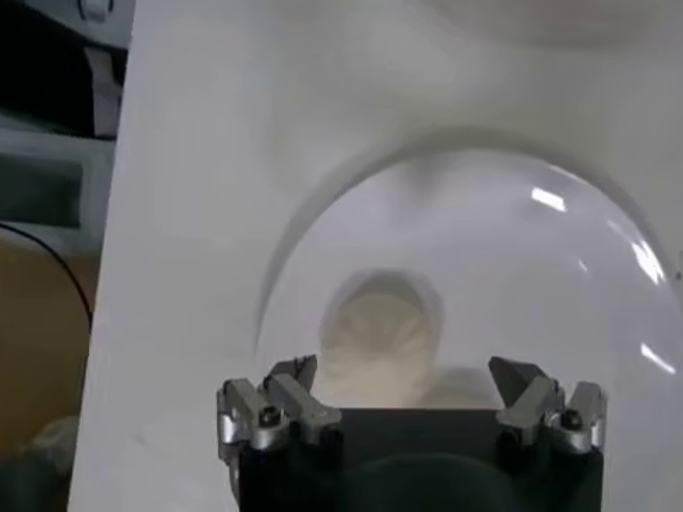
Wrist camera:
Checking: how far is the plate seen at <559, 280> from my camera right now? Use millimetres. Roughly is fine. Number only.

337

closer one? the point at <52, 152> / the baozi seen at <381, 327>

baozi seen at <381, 327>

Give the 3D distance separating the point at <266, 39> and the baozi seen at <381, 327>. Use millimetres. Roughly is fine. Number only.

236

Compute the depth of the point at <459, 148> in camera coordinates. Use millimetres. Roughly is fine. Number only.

350

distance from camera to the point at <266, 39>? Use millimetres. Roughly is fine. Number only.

360

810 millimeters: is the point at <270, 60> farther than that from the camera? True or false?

false

